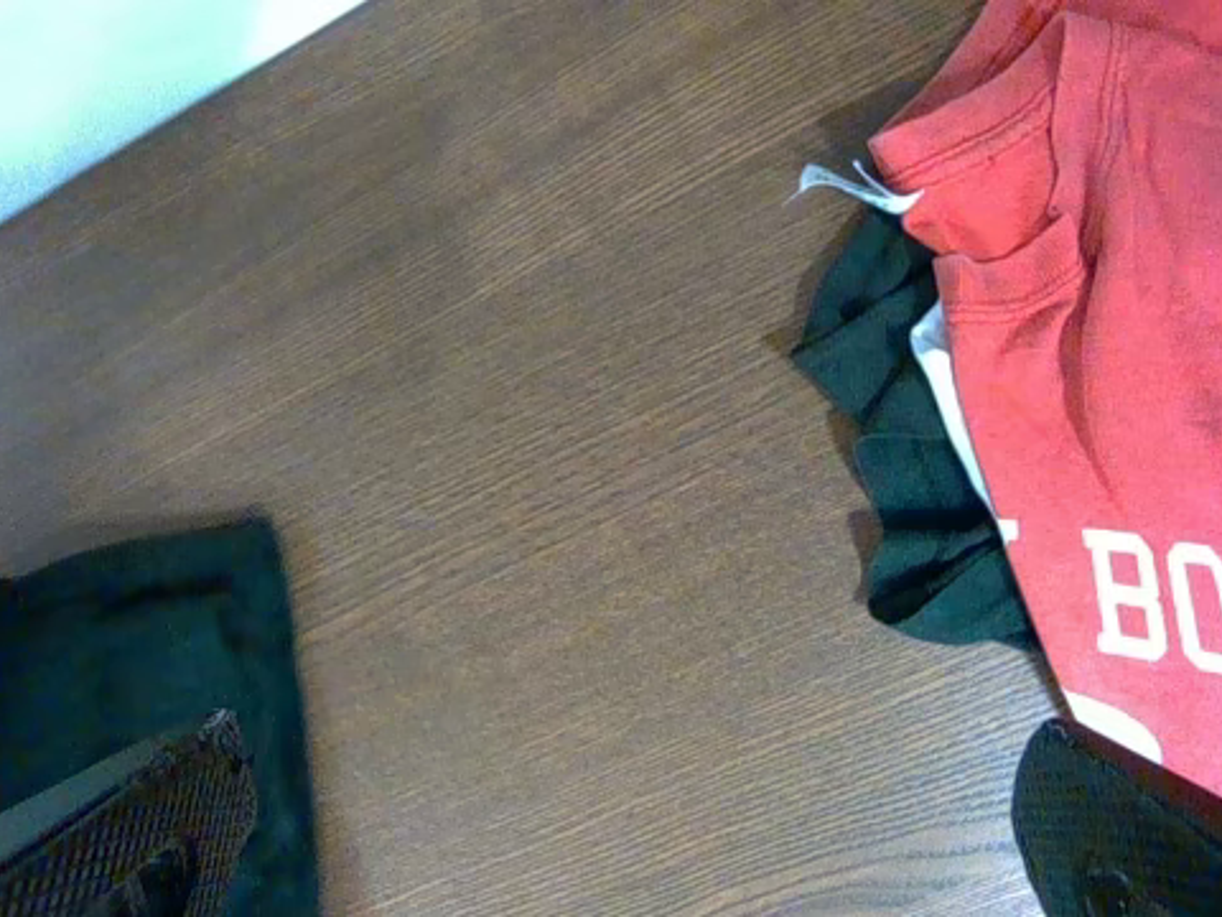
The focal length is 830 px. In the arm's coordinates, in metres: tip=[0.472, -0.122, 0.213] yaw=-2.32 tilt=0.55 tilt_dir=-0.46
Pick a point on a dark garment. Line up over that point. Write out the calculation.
Dark garment: pixel (940, 587)
Where the gripper would land: (738, 608)
Offset right in the image ≈ 0.070 m
Offset up in the image ≈ 0.009 m
Image right, in the arm's axes = (cos(yaw), sin(yaw)) = (cos(-2.32), sin(-2.32)) = (-0.681, -0.732)
Image up, in the arm's axes = (-sin(yaw), cos(yaw)) = (0.732, -0.681)
Move = offset right · image right + offset up · image up = 0.070 · (-0.681, -0.732) + 0.009 · (0.732, -0.681) = (-0.041, -0.057) m
Target = tip + move = (0.472, -0.122) + (-0.041, -0.057) = (0.431, -0.179) m
Distance to move = √((-0.041)² + (-0.057)²) = 0.070 m
Lined up already (within 0.02 m)? 0.070 ≥ 0.02, so no
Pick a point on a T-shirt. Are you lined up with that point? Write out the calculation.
T-shirt: pixel (1179, 215)
Where the gripper would land: (738, 608)
Offset right in the image ≈ 0.146 m
Offset up in the image ≈ 0.132 m
Image right, in the arm's axes = (cos(yaw), sin(yaw)) = (cos(-2.32), sin(-2.32)) = (-0.681, -0.732)
Image up, in the arm's axes = (-sin(yaw), cos(yaw)) = (0.732, -0.681)
Move = offset right · image right + offset up · image up = 0.146 · (-0.681, -0.732) + 0.132 · (0.732, -0.681) = (-0.003, -0.197) m
Target = tip + move = (0.472, -0.122) + (-0.003, -0.197) = (0.469, -0.319) m
Distance to move = √((-0.003)² + (-0.197)²) = 0.197 m
Lined up (within 0.02 m)? 0.197 ≥ 0.02, so no
